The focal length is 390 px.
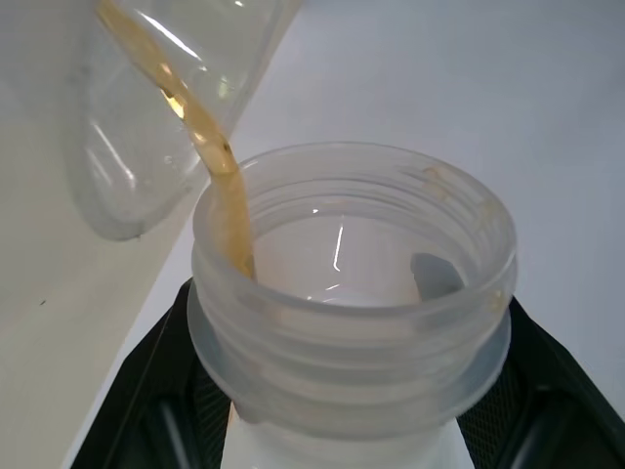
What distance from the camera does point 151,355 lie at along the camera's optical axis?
0.064m

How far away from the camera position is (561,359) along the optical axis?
6.6 centimetres

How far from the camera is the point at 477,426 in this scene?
0.236 feet

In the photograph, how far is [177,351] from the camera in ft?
0.211

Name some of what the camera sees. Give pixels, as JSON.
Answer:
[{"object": "thin orange stream", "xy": [221, 166]}]

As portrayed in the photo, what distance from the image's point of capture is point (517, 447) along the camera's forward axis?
0.065m

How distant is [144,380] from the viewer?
0.062m

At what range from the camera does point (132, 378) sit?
0.062 meters

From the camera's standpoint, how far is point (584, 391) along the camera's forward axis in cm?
6.2

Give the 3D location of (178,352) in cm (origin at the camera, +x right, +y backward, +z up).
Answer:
(-2.2, -6.4, -2.0)
